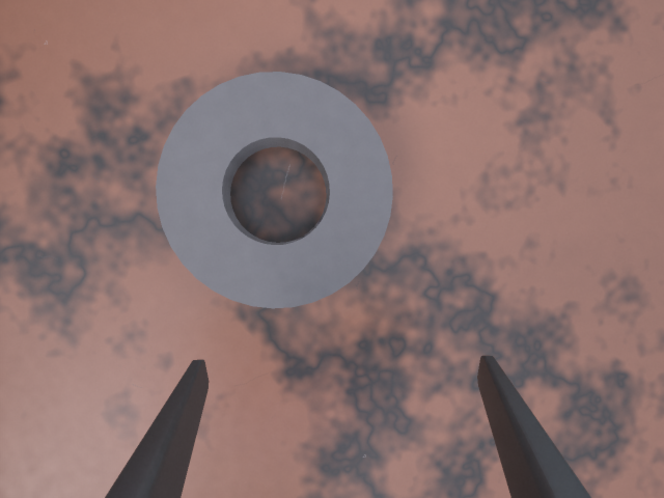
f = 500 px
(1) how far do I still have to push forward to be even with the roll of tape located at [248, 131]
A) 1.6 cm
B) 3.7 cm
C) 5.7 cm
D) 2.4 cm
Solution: C)
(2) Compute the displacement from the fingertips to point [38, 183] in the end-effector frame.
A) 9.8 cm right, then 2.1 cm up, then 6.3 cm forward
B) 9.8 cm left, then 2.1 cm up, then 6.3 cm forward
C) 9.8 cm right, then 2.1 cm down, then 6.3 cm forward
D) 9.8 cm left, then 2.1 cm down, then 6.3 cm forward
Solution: B)
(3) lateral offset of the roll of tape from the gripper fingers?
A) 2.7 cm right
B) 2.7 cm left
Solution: B)
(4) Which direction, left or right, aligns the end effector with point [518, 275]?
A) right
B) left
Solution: A)
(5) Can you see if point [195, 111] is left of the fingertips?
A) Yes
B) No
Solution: A)
